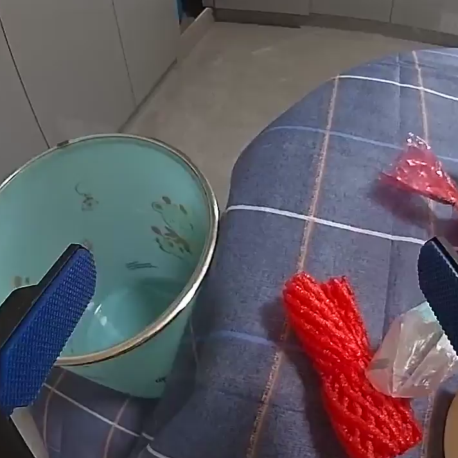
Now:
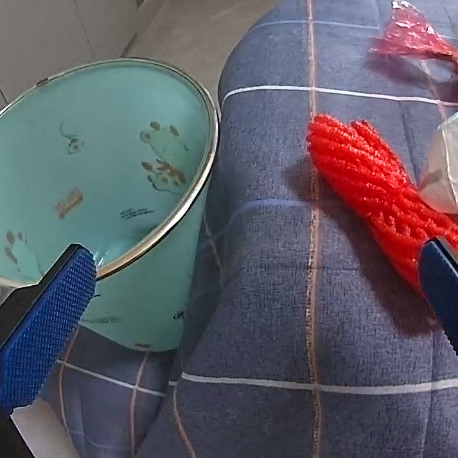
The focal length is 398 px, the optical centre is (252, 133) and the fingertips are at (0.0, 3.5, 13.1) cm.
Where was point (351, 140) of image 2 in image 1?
[320, 308]
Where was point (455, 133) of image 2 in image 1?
[414, 324]
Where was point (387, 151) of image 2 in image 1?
[354, 315]
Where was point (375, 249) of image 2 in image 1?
[320, 402]
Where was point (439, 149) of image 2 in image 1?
[393, 337]
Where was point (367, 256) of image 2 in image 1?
[312, 404]
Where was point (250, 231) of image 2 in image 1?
[220, 357]
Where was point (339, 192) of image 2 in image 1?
[303, 343]
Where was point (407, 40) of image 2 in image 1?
[414, 180]
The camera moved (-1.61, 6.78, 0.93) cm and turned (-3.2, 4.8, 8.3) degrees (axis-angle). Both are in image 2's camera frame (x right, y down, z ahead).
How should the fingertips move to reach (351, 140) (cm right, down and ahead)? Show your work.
Same point in image 1: (320, 308)
Lens distortion: too large to triangulate
Depth ≈ 17.9 cm
Right of the camera = (x - centre x) · depth / focal length = (351 - 252) · 17.9 / 398 = 4.5 cm
Down from the camera = (y - centre y) · depth / focal length = (140 - 133) · 17.9 / 398 = 0.3 cm
From the fingertips = (right, down, depth) - fingertips = (4.5, 0.3, 17.9) - (0.0, 3.5, 13.1) = (4.5, -3.2, 4.8) cm
Is that point where the fingertips would close? no
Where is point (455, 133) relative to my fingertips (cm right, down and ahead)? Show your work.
Same point in image 1: (414, 324)
Lens distortion: too large to triangulate
Depth ≈ 15.4 cm
Right of the camera ≈ 8.7 cm
Down from the camera ≈ 0.0 cm
From the fingertips = (right, down, depth) - fingertips = (8.7, 0.0, 15.4) - (0.0, 3.5, 13.1) = (8.7, -3.5, 2.3) cm
Is that point where the fingertips would close? no
